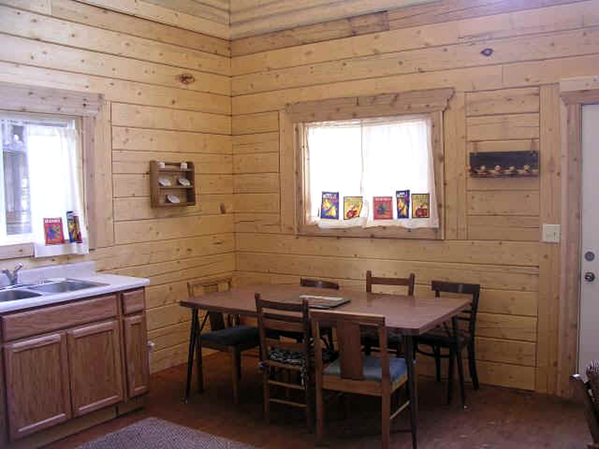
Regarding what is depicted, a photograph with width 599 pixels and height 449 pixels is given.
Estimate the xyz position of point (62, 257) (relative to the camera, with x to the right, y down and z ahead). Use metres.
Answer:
(-1.67, 0.24, 4.44)

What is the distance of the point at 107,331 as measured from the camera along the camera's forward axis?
4020mm

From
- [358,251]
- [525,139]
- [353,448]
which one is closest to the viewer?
[353,448]

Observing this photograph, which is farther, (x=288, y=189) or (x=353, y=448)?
(x=288, y=189)

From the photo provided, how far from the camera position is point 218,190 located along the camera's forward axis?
5715 mm

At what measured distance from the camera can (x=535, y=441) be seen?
364cm

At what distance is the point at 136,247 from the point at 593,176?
3.36m

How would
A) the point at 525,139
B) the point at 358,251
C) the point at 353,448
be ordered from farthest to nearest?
the point at 358,251
the point at 525,139
the point at 353,448

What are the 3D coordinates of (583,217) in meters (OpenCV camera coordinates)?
(1.89, -0.05, 4.21)

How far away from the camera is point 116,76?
479cm

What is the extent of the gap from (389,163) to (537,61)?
130 cm

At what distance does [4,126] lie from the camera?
4.09 m

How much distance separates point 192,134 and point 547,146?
2863 millimetres

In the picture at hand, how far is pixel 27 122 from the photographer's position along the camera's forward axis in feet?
13.8

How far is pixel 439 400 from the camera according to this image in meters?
4.36

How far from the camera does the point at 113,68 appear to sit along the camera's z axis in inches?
187

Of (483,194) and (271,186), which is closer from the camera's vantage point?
(483,194)

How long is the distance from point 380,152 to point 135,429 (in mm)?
2707

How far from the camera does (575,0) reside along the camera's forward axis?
4.14 meters

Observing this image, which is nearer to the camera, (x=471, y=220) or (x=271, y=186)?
(x=471, y=220)

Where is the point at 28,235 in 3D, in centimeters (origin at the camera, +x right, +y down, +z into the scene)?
(-183, 7, 426)

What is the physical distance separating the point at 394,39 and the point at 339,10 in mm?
564

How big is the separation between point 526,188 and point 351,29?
6.22 feet
